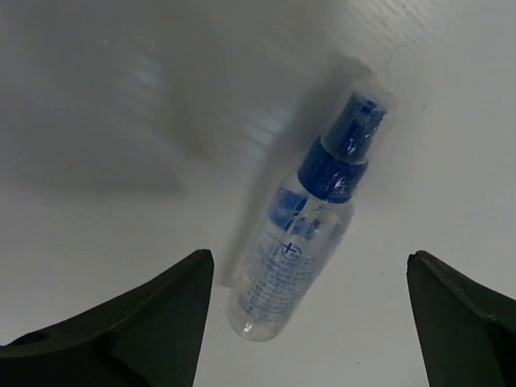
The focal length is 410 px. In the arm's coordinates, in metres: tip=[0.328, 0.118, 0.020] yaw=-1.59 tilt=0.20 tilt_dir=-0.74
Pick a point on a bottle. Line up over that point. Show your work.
Bottle: at (311, 210)
Spot straight below the gripper: (303, 218)
Error right in the image ~ 0.004 m
Error up in the image ~ 0.003 m
Image right, in the arm's axes = (cos(yaw), sin(yaw)) = (cos(-1.59), sin(-1.59)) = (-0.019, -1.000)
Image up, in the arm's axes = (-sin(yaw), cos(yaw)) = (1.000, -0.019)
Move = error right * image right + error up * image up = 0.004 * (-0.019, -1.000) + 0.003 * (1.000, -0.019) = (0.003, -0.004) m
Target = tip + move = (0.328, 0.118) + (0.003, -0.004) = (0.331, 0.114) m
Distance to move = sqrt(0.003**2 + (-0.004)**2) = 0.005 m
Lined up before the move (within 0.02 m)? 0.005 < 0.02, so yes
